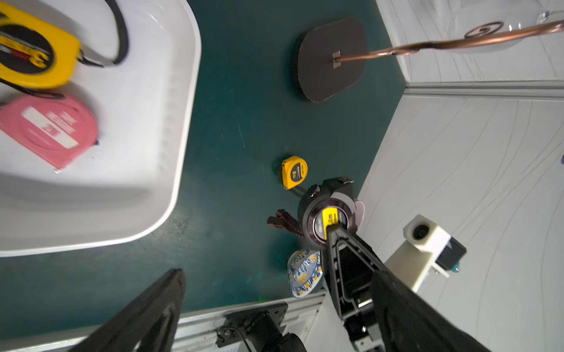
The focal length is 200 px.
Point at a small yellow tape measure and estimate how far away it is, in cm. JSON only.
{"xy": [294, 165], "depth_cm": 38.7}
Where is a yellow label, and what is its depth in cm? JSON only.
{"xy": [330, 213], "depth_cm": 20.5}
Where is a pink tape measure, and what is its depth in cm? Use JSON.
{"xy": [53, 126], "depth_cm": 18.2}
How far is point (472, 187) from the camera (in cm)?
50.6
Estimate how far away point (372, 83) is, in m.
0.514
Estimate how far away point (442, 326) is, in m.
0.062
